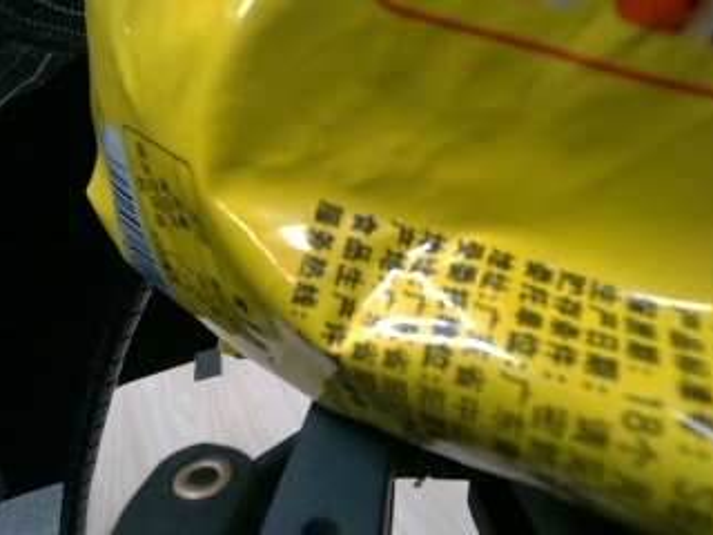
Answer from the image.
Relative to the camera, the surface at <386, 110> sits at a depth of 5.9 cm.
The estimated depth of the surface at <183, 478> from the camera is 6.6 cm.
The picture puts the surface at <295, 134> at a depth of 6.2 cm.
